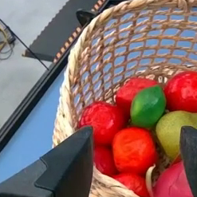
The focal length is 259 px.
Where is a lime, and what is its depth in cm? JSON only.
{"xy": [148, 105], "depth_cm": 38.5}
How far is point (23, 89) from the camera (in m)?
2.122
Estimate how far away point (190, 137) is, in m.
0.092
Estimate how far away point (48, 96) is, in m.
0.639
